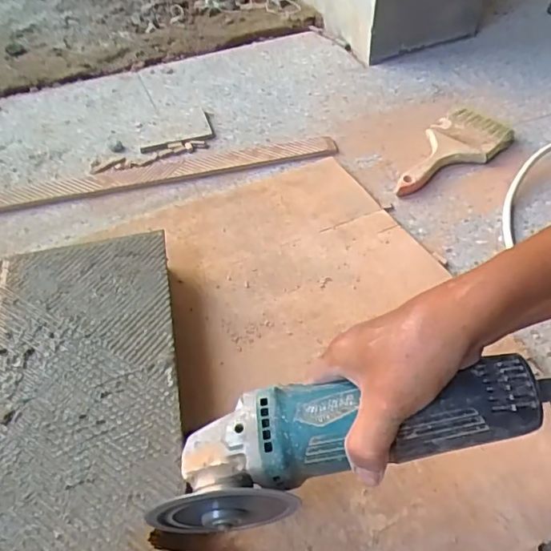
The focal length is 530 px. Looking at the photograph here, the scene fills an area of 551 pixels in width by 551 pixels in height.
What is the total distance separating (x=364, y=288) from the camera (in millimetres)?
589

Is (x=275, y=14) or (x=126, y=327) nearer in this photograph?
(x=126, y=327)

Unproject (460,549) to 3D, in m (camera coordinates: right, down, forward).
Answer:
(0.142, 0.210, 0.407)

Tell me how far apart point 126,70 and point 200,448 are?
0.76 meters

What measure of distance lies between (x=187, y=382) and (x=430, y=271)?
297 millimetres

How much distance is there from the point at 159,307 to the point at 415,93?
0.58 m

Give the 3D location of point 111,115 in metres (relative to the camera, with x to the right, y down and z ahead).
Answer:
(-0.258, -0.252, 0.838)

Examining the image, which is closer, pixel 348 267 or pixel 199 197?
pixel 348 267

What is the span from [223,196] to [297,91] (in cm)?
27.9

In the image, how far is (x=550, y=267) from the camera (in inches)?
12.78

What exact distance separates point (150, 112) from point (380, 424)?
66.7cm

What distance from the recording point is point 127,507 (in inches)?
15.39

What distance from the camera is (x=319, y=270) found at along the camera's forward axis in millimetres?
604

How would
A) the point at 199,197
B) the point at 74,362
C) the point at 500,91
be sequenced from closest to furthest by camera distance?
the point at 74,362 < the point at 199,197 < the point at 500,91

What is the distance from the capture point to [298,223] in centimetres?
65.5

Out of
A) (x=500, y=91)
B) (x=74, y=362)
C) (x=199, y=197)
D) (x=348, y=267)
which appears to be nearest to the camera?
(x=74, y=362)

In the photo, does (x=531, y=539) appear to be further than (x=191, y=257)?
No

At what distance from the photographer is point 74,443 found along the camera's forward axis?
1.402 feet

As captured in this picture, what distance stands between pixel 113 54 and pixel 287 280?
2.003 ft

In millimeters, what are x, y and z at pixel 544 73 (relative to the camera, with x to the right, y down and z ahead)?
(451, -338, 889)

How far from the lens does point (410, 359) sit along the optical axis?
326 millimetres

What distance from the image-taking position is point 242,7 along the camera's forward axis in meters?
1.04

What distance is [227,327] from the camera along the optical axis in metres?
0.56
